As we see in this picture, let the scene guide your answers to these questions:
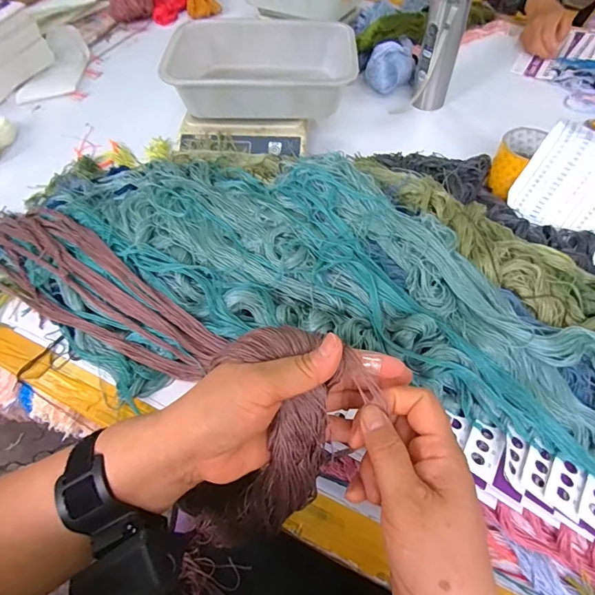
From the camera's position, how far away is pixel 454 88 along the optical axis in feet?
2.660

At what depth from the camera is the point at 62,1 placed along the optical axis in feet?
3.123

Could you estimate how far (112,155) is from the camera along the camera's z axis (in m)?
0.689

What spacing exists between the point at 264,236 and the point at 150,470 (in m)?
0.271

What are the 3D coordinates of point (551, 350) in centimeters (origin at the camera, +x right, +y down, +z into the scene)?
(22.8, 4.8, 36.9)

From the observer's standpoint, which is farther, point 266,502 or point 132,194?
point 132,194

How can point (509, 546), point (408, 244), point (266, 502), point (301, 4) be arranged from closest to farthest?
point (266, 502) → point (509, 546) → point (408, 244) → point (301, 4)

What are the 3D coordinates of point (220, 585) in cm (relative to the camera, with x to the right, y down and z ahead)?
(-8.0, 29.6, 42.2)

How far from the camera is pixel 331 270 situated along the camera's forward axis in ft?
1.438

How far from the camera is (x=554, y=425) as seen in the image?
0.352 meters

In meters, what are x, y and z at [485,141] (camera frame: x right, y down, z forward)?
(0.335, -0.279, 0.733)

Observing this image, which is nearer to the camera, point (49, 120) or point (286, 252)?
point (286, 252)

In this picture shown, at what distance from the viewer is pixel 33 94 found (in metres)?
0.791

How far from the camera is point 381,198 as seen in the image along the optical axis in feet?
1.546

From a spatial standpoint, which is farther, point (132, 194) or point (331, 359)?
point (132, 194)

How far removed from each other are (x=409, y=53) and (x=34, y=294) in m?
0.777

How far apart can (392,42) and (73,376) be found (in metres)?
0.820

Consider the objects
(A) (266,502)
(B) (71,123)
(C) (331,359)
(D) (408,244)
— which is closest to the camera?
(C) (331,359)

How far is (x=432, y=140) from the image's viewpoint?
0.739 m

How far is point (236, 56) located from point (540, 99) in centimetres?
57.4

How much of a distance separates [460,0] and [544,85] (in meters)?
0.296

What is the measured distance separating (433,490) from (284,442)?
0.092 meters

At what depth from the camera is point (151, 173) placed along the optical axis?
0.522 meters
